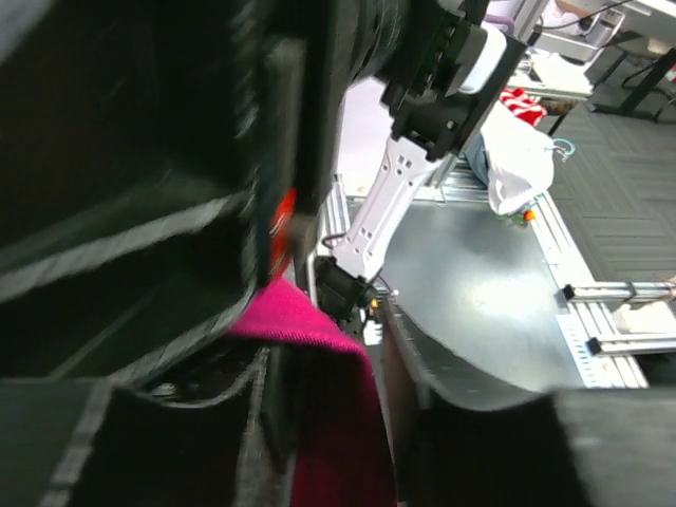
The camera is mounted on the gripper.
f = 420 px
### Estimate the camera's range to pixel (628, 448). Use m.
0.030 m

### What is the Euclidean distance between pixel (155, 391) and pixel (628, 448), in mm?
70 mm

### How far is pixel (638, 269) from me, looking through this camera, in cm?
209.7 cm

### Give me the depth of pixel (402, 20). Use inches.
6.6 in

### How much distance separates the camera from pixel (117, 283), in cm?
6.6 cm

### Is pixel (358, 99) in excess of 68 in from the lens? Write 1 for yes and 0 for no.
0

